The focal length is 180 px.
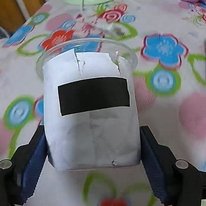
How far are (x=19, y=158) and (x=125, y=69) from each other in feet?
0.258

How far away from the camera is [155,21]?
29.9 centimetres

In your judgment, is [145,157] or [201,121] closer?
[145,157]

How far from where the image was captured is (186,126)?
19.0 cm

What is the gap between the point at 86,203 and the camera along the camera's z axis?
6.39 inches

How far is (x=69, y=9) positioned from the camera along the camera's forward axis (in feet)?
1.193

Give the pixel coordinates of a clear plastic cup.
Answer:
[92,114]

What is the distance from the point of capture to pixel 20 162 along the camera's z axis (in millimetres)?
77

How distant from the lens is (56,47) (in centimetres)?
29.6

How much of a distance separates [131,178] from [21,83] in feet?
0.693

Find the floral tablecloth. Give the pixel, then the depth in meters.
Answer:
(167, 117), 0.199 meters

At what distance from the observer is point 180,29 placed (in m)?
0.279

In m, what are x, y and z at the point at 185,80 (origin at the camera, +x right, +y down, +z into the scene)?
(0.112, -0.028, 0.222)

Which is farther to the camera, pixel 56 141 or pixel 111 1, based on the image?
pixel 111 1

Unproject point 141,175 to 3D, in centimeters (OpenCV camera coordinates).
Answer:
(4.0, 7.6, 17.1)

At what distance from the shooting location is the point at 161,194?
0.073 m

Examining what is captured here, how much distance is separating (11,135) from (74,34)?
0.682 ft

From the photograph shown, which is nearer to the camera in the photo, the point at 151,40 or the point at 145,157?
the point at 145,157

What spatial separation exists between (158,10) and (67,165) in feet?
1.136
